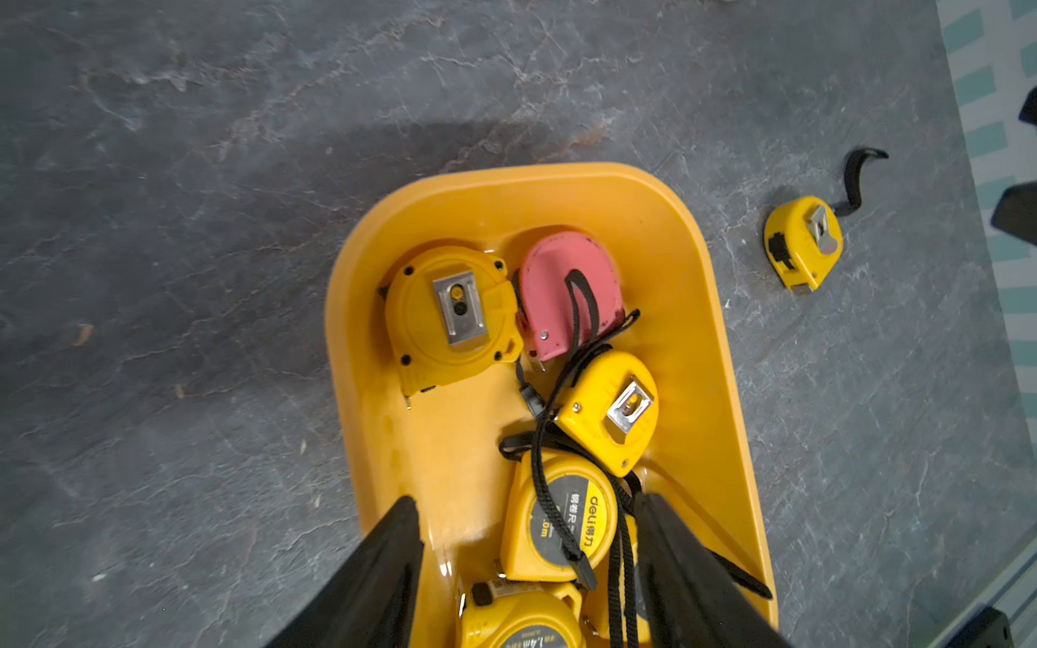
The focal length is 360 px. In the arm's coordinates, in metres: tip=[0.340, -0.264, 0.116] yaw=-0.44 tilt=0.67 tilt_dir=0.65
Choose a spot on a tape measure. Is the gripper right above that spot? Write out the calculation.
Tape measure: at (451, 306)
Going straight down, the gripper lands at: (457, 442)
Offset right in the picture ≈ -0.009 m
Offset up in the picture ≈ 0.061 m
Picture right, in the arm's axes = (cos(yaw), sin(yaw)) = (cos(-0.44), sin(-0.44)) = (0.905, -0.426)
Picture up, in the arm's axes = (-sin(yaw), cos(yaw)) = (0.426, 0.905)
Move = offset right · picture right + offset up · picture up = -0.009 · (0.905, -0.426) + 0.061 · (0.426, 0.905) = (0.018, 0.059) m
Goal = tip + move = (0.340, -0.264) + (0.018, 0.059) = (0.358, -0.205) m
Distance to move = √(0.018² + 0.059²) = 0.062 m
Lined up (within 0.02 m)? 0.062 ≥ 0.02, so no
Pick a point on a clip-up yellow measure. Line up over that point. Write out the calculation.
Clip-up yellow measure: at (801, 233)
Going straight down, the gripper lands at: (457, 442)
Offset right in the picture ≈ 0.238 m
Offset up in the picture ≈ 0.122 m
Picture right, in the arm's axes = (cos(yaw), sin(yaw)) = (cos(-0.44), sin(-0.44)) = (0.905, -0.426)
Picture up, in the arm's axes = (-sin(yaw), cos(yaw)) = (0.426, 0.905)
Move = offset right · picture right + offset up · picture up = 0.238 · (0.905, -0.426) + 0.122 · (0.426, 0.905) = (0.267, 0.009) m
Goal = tip + move = (0.340, -0.264) + (0.267, 0.009) = (0.607, -0.255) m
Distance to move = √(0.267² + 0.009²) = 0.267 m
Lined up already (within 0.02 m)? 0.267 ≥ 0.02, so no
